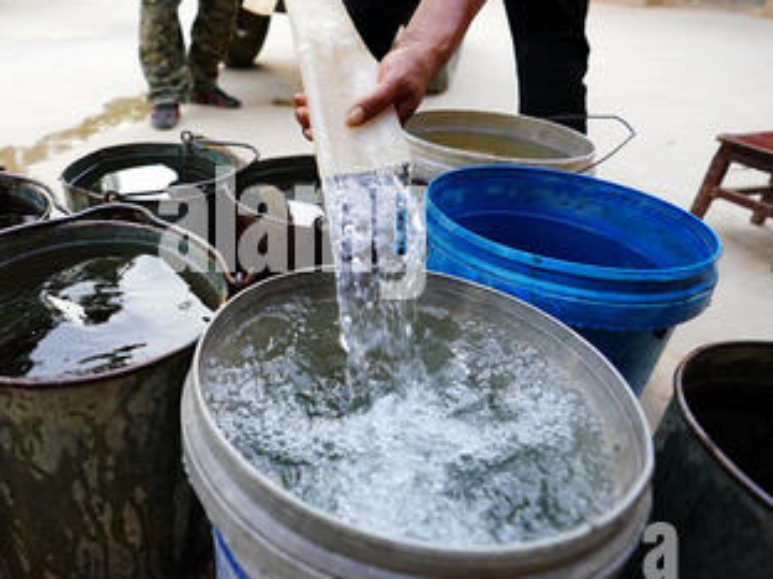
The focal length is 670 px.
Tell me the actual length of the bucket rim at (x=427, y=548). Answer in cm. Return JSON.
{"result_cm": 27.2}

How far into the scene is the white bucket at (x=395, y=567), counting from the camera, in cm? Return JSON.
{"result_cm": 38.4}

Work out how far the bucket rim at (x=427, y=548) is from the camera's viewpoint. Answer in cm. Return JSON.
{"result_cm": 37.1}

